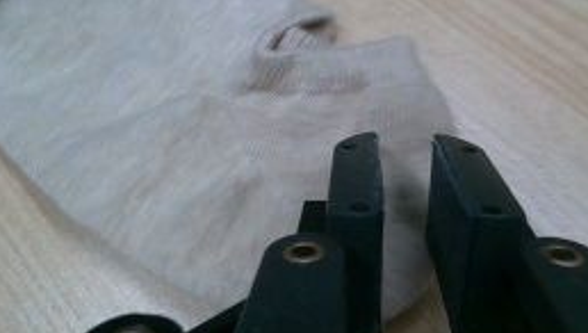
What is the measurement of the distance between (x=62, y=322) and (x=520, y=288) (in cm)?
10.1

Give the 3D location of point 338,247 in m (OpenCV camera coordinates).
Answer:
(0.007, 0.012, 0.071)

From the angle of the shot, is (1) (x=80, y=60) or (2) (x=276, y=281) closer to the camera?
(2) (x=276, y=281)

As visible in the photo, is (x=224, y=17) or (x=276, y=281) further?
(x=224, y=17)

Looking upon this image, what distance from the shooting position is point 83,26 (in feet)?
0.491

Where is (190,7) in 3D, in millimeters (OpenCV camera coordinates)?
(-28, -44, 142)

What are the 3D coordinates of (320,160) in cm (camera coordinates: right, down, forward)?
(0.6, -0.1, 10.3)

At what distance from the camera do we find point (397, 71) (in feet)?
0.375

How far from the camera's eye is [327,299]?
0.200 feet

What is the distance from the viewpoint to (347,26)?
14.4cm

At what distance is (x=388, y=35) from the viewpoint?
14.0 centimetres

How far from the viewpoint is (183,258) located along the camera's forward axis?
0.325ft

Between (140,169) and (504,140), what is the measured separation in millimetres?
85

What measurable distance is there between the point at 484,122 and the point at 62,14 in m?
0.125

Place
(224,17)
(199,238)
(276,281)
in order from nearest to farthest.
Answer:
(276,281) → (199,238) → (224,17)

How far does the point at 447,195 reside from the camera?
0.084 meters

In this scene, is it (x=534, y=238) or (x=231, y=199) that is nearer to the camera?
(x=534, y=238)

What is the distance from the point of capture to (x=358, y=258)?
0.246ft

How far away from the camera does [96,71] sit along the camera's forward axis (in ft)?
0.464

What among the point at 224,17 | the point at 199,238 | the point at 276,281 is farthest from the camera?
the point at 224,17

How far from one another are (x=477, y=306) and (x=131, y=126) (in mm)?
81

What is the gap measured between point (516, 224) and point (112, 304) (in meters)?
0.091

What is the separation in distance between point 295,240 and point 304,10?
86 millimetres
